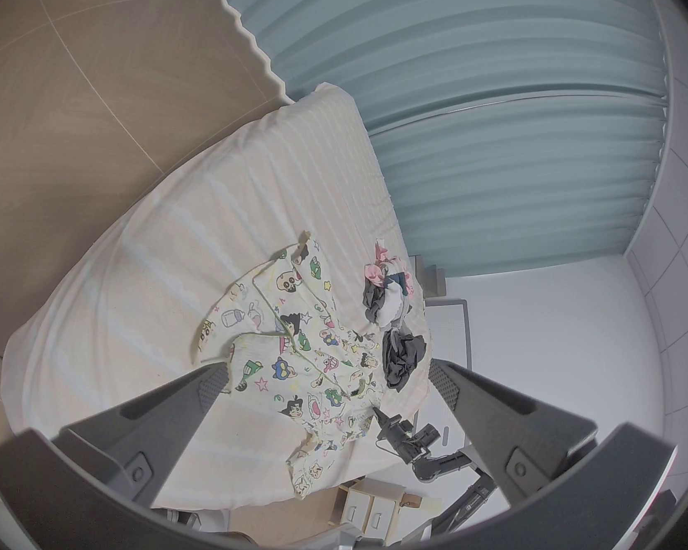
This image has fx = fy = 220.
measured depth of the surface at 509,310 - 70.1in
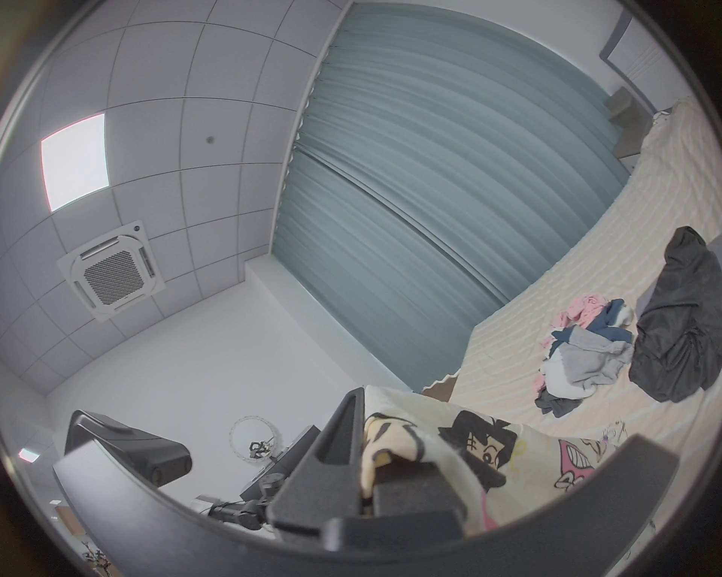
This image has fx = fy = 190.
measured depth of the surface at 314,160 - 69.7in
